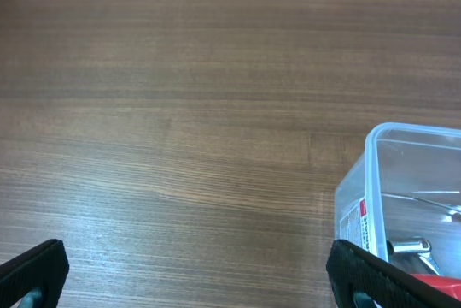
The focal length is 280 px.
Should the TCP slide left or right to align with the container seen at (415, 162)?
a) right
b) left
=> a
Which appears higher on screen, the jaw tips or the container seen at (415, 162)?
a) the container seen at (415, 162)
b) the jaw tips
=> a
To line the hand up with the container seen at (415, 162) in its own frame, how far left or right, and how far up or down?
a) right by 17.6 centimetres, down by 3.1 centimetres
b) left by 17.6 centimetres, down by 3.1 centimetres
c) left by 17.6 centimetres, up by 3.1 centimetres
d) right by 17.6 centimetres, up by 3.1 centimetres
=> a
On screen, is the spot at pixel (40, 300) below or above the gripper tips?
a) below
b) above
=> a
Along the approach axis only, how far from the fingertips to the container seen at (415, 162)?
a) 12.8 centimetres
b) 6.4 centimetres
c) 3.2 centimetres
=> a
